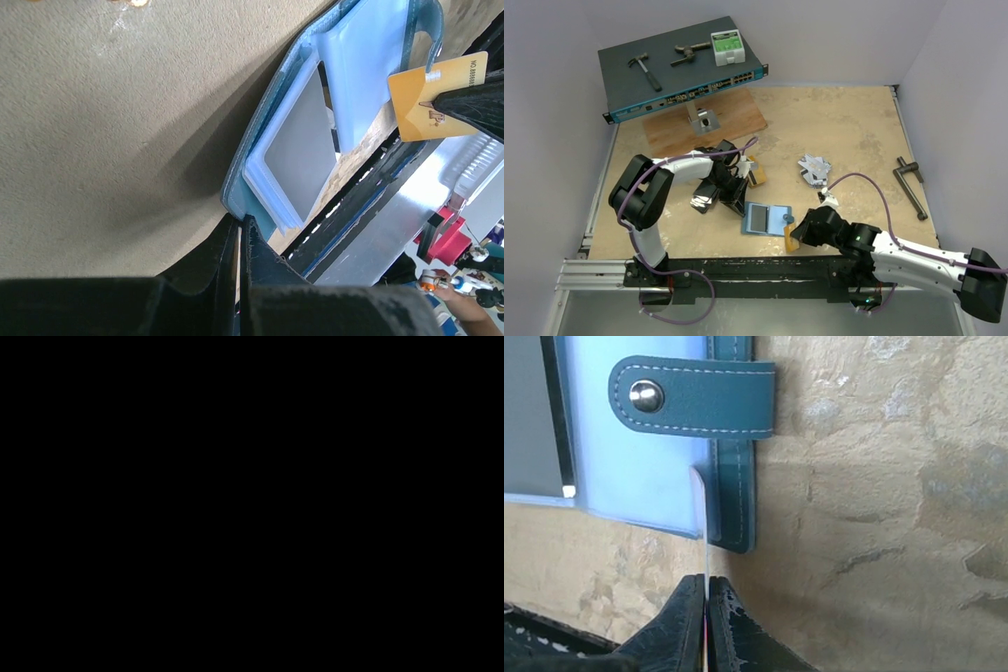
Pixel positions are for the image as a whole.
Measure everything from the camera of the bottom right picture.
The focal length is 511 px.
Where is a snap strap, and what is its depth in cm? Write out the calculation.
Position in the image: (689, 396)
Edges: (609, 394), (775, 402)
Apparent size = √((775 − 609)² + (402 − 394)²) = 166 px
Actual size ≈ 5.1 cm
Depth = focal length × actual size ÷ apparent size = 511 × 5.1 ÷ 166 = 15.7 cm
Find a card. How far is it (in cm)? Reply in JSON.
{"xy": [706, 533], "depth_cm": 16.8}
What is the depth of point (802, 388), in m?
0.146
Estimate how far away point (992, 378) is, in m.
0.118
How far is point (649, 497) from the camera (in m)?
0.181
